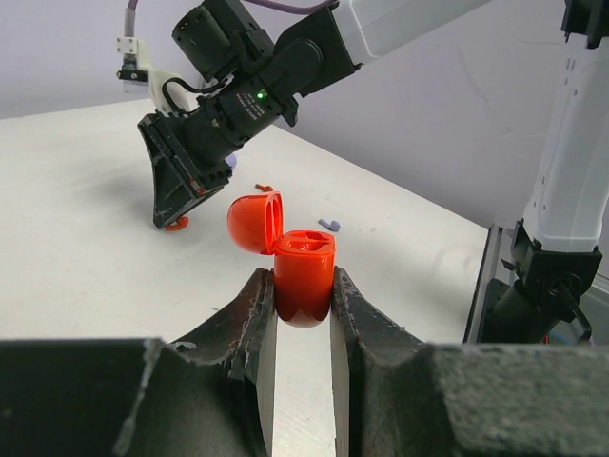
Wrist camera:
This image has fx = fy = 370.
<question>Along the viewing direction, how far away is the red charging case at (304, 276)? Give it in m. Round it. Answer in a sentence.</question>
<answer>The depth of the red charging case at (304, 276) is 0.12 metres.</answer>
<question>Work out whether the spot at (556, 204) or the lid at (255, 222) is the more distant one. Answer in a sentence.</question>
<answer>Out of the spot at (556, 204) and the lid at (255, 222), the one further from the camera is the spot at (556, 204).</answer>
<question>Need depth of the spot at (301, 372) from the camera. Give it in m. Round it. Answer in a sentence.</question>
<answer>The spot at (301, 372) lies at roughly 0.34 metres from the camera.</answer>
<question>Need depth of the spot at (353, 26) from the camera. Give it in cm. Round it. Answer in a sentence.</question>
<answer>The spot at (353, 26) has a depth from the camera of 30 centimetres.</answer>
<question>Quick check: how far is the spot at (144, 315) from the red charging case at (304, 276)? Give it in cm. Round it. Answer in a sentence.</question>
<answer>The actual distance between the spot at (144, 315) and the red charging case at (304, 276) is close to 28 centimetres.</answer>
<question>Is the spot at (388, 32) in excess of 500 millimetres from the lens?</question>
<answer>No.</answer>
